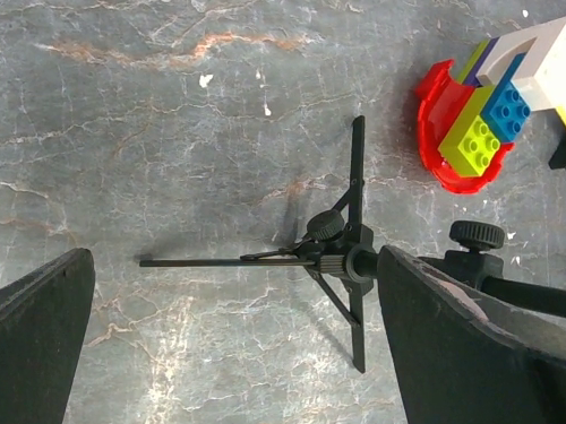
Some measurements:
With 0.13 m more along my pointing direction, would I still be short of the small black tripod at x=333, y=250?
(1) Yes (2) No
(2)
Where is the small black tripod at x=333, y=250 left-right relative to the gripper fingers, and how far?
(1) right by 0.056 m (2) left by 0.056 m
(1)
